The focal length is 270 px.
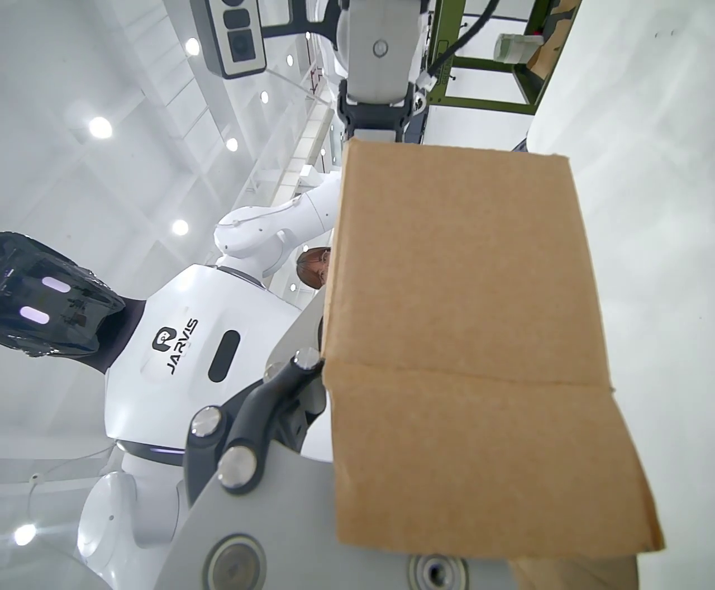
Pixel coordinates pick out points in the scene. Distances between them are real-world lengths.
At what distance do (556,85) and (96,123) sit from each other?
468.3cm

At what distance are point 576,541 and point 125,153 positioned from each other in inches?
193.70

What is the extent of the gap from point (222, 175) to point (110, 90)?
1.78 metres

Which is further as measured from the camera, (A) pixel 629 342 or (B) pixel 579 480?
(A) pixel 629 342

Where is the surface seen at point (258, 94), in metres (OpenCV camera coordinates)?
(-1.649, -3.501, 4.723)

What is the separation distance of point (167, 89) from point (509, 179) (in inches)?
200.36

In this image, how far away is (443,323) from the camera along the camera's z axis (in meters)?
0.06

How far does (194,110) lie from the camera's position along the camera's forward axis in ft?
12.95

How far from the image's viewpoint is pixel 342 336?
0.205 feet

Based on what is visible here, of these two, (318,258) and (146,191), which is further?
(146,191)

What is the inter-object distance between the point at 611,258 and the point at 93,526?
67.5 centimetres

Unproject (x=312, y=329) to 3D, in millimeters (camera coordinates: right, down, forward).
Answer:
(-13, 16, 97)

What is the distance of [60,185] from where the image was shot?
2.91 m

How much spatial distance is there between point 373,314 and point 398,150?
6.0 cm

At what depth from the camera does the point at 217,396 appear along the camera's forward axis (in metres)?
0.34

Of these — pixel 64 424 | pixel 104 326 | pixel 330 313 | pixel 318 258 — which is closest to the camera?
pixel 330 313

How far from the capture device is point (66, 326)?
0.37 meters

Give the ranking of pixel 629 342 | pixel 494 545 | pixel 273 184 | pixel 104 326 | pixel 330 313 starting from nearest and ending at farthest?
pixel 494 545 < pixel 330 313 < pixel 629 342 < pixel 104 326 < pixel 273 184

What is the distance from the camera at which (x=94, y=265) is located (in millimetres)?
3402

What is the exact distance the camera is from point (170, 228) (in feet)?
13.49

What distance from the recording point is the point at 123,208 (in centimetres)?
356.5

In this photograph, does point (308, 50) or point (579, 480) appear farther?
point (308, 50)

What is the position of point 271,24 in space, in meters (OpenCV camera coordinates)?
(-0.057, -0.193, 0.185)
